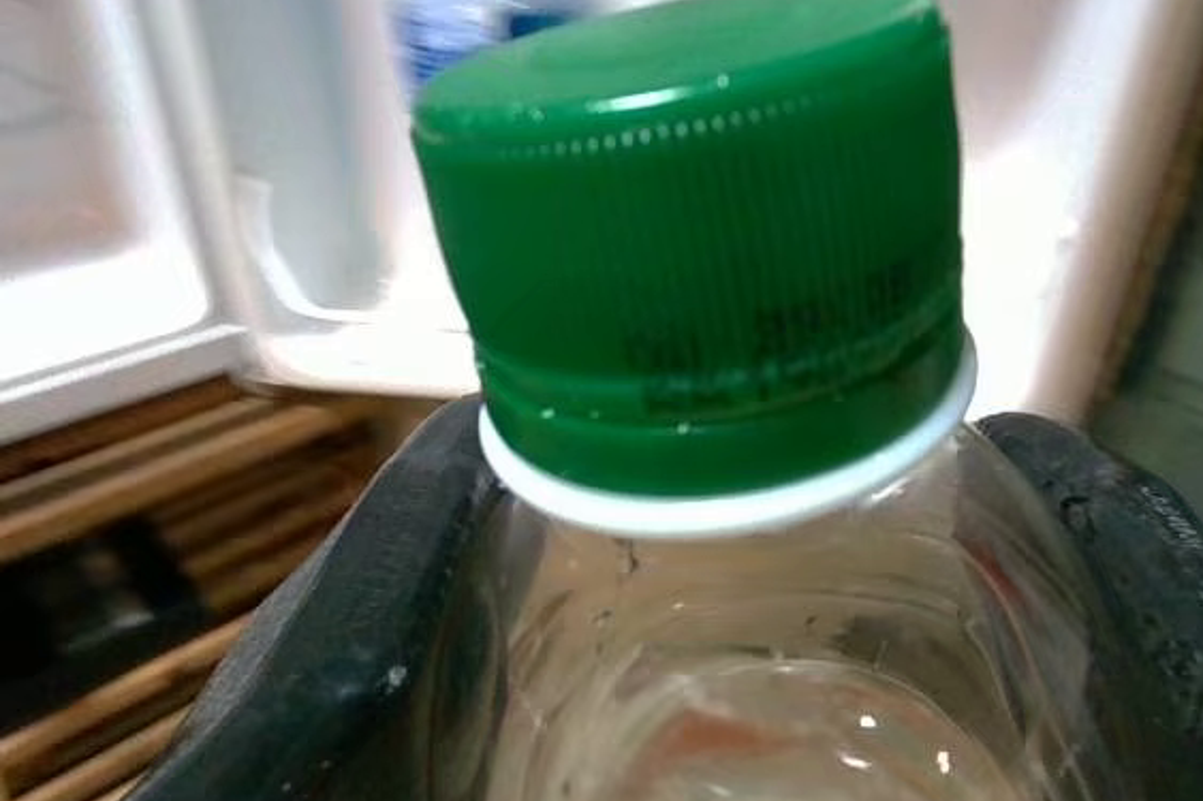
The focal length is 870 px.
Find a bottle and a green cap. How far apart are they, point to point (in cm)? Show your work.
Bottle: pixel (791, 387), depth: about 5.8 cm
Green cap: pixel (610, 154), depth: about 5.3 cm
Offset in the image plane: about 1.9 cm
Depth offset = 5.8 - 5.3 = 0.5 cm
Distance = sqrt(offset in the image plane^2 + depth offset^2) = sqrt(1.9^2 + 0.5^2) = 2.0 cm
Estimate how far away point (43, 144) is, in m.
0.51
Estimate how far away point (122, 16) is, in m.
0.38
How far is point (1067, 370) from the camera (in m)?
0.29
